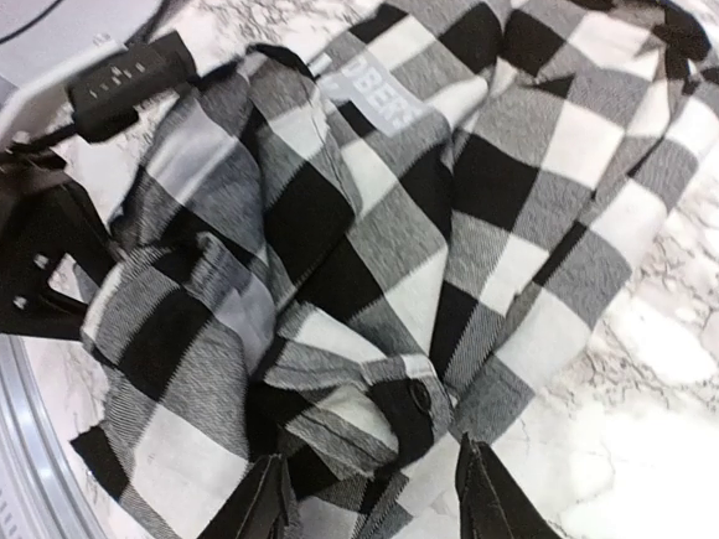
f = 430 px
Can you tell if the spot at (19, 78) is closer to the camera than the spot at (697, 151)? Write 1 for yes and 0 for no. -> 0
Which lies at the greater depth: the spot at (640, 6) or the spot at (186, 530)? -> the spot at (640, 6)
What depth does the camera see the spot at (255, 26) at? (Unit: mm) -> 299 millimeters
